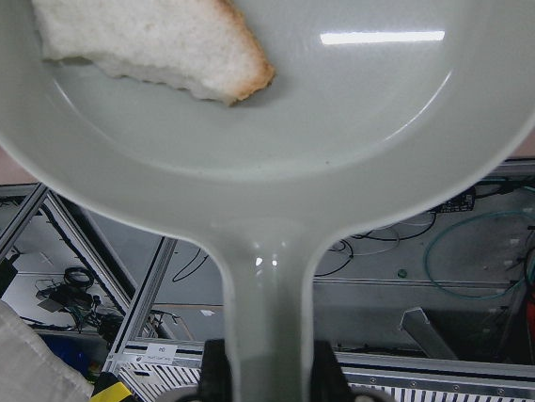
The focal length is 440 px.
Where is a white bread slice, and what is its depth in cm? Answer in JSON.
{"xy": [179, 36], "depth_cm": 18.8}
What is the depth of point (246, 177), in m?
0.195
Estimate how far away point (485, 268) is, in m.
1.538
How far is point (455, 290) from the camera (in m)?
1.652
